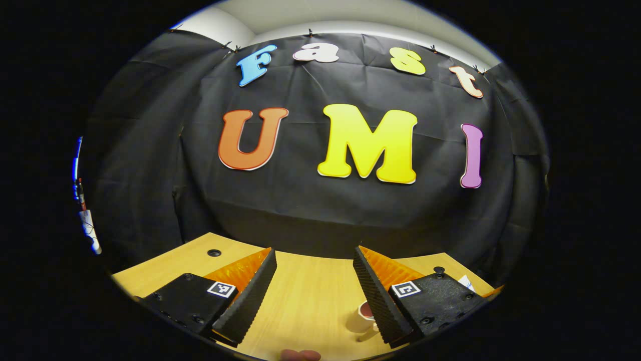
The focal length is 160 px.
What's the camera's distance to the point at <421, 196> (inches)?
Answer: About 19.1 inches
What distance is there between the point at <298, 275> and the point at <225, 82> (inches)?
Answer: About 39.9 inches
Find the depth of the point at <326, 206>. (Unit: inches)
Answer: About 20.2 inches
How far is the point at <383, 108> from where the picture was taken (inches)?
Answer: About 19.2 inches
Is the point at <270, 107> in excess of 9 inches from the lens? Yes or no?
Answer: Yes
